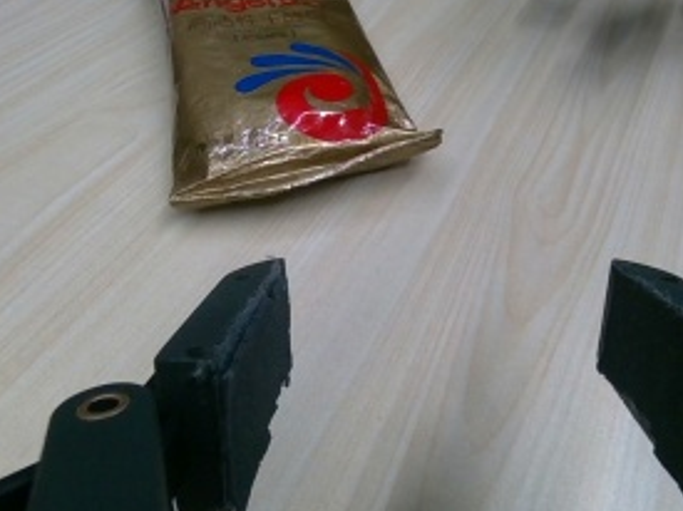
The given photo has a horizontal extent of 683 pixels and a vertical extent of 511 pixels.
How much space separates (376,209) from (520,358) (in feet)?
0.24

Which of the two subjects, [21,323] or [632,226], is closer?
[21,323]

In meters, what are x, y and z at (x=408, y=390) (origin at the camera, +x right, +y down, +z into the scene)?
(0.019, 0.038, 0.151)

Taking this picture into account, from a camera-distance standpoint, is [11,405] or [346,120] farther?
[346,120]

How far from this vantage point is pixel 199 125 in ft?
0.64

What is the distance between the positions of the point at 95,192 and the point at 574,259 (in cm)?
17.1

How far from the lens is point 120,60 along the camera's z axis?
0.26 m

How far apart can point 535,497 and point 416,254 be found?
0.08 m

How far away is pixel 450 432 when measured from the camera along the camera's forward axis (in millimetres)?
143

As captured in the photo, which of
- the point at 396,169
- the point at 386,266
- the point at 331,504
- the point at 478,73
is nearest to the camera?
the point at 331,504

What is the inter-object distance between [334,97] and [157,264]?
0.279 ft

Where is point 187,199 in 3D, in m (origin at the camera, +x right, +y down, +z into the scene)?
(-0.051, -0.019, 0.187)

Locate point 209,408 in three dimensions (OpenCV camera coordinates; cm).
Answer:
(-1.6, 1.9, 7.0)

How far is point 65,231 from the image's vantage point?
0.19 m

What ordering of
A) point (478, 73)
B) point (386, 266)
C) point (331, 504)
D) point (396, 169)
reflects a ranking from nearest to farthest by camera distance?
1. point (331, 504)
2. point (386, 266)
3. point (396, 169)
4. point (478, 73)

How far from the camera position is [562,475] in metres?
0.14

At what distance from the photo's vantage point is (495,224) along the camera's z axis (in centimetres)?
19.2

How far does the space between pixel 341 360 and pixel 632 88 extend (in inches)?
7.96

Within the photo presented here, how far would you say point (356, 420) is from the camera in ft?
0.48

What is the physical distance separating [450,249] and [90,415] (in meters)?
0.14

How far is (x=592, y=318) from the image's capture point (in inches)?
6.51

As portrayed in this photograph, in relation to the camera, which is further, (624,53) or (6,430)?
(624,53)

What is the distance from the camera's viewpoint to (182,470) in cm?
7.2
